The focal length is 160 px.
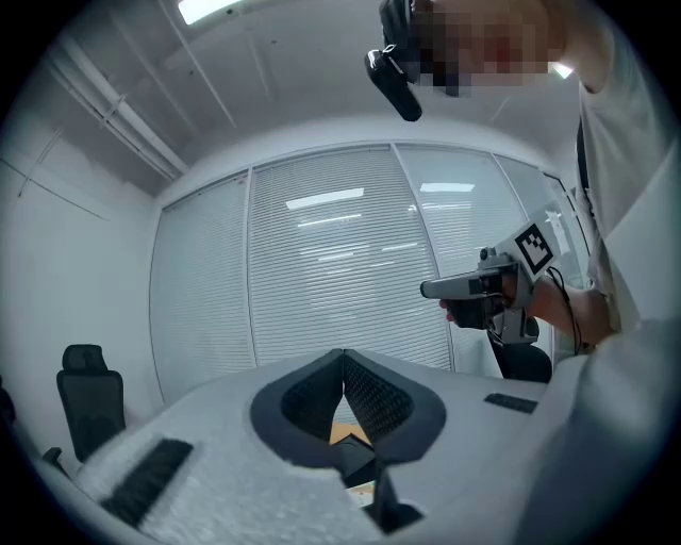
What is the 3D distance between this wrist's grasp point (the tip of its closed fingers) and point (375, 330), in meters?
0.735

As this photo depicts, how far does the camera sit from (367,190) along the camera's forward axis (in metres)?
0.936

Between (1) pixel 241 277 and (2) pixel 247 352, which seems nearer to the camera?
(2) pixel 247 352

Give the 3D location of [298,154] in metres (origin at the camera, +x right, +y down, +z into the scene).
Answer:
(-0.309, -0.859, 1.009)

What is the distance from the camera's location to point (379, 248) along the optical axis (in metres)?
0.860

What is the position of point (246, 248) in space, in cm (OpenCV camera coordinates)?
(-57.6, -14.1, 89.6)

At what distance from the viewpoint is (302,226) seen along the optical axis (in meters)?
0.918

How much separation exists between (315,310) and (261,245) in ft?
1.681

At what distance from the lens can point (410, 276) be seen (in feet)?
2.686

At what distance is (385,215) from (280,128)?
1.276 m

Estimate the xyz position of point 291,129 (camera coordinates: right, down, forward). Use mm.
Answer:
(-431, -1240, 1095)

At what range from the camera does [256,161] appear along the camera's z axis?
1.021 metres

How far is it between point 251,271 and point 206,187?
3.090ft

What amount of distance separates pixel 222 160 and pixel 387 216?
1.507m

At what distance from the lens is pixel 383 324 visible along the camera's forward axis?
30.87 inches

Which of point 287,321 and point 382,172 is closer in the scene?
point 287,321

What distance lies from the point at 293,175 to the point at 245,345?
1.140 meters

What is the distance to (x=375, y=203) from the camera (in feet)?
2.998

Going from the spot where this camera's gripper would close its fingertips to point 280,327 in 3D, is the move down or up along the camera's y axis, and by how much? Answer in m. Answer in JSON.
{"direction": "down", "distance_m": 0.249}

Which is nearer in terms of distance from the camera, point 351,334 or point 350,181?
point 351,334

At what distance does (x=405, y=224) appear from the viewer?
2.874 ft

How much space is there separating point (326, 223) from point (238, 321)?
2.538 ft

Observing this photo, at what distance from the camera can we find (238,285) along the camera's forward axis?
33.93 inches

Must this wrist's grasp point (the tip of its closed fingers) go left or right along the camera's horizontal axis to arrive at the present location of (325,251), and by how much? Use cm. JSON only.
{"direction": "left", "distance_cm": 9.4}

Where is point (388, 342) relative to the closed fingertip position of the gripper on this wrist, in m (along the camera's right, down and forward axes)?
(0.238, 0.308, 0.654)
